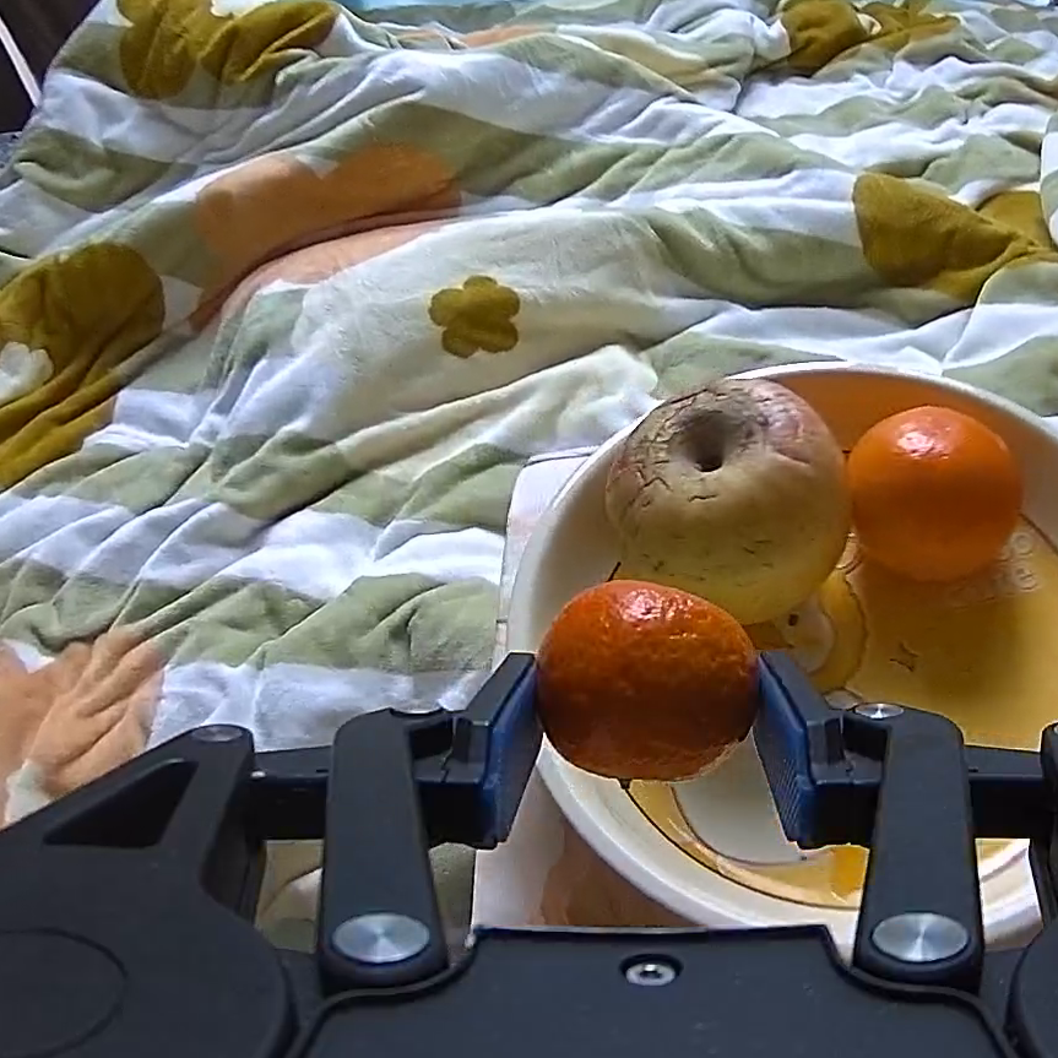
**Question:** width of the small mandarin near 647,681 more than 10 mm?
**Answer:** yep

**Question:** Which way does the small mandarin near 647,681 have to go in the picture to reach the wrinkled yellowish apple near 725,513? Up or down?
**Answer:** up

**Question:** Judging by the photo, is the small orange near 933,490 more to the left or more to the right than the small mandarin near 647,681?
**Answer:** right

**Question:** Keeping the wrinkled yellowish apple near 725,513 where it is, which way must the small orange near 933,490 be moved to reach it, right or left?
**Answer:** left

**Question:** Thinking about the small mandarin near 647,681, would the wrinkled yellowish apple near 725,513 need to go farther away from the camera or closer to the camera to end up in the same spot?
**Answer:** closer

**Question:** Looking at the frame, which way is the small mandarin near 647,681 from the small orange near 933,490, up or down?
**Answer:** down

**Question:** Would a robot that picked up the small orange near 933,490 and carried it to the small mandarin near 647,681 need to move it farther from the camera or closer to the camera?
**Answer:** closer

